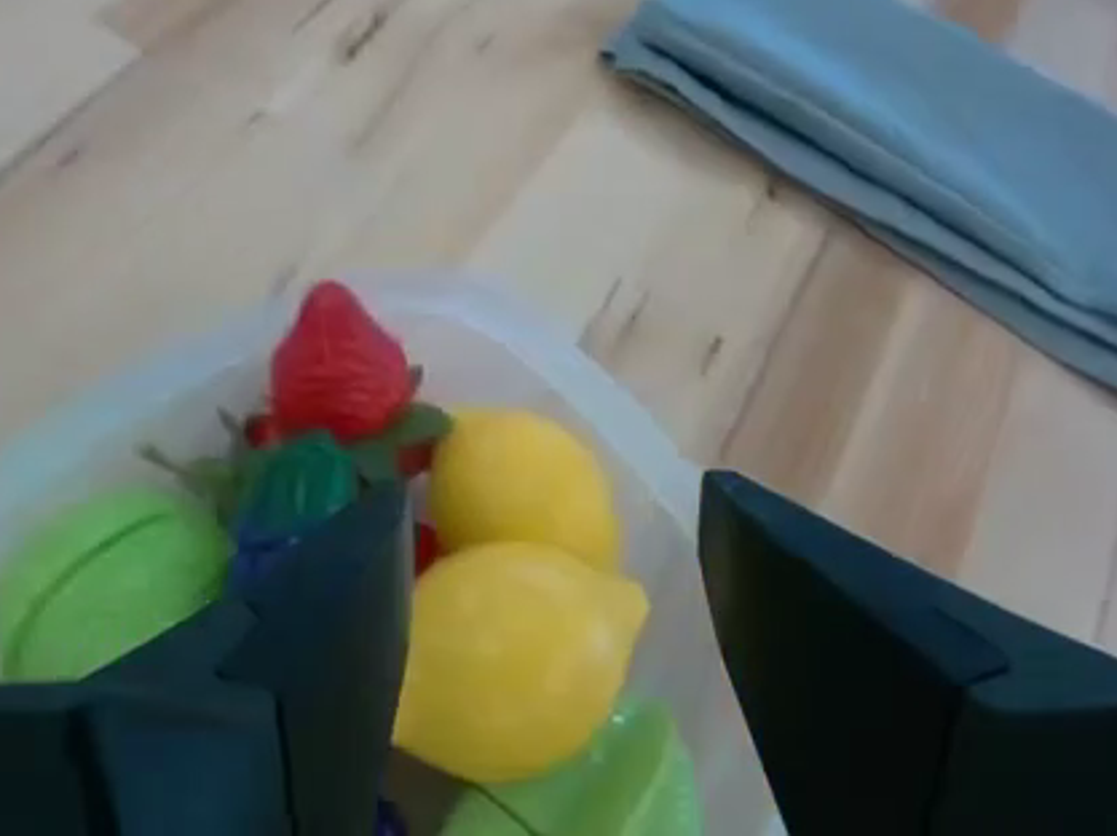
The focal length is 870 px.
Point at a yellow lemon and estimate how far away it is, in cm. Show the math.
Location: (526, 620)
Endpoints: (468, 781), (549, 548)
Span in the image = sqrt((549 - 468)**2 + (781 - 548)**2) = 247 px
Physical span ~ 4.5 cm
Distance from the camera = focal length * physical span / span in the image = 870 * 4.5 / 247 = 15.9 cm
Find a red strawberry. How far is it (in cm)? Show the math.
Location: (341, 368)
Endpoints: (277, 428), (380, 325)
Span in the image = sqrt((380 - 277)**2 + (428 - 325)**2) = 146 px
Physical span ~ 3.2 cm
Distance from the camera = focal length * physical span / span in the image = 870 * 3.2 / 146 = 19.1 cm
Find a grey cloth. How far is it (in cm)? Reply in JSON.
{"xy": [1062, 215], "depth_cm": 31.5}
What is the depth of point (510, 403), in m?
0.213
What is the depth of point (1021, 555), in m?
0.262
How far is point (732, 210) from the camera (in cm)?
30.6
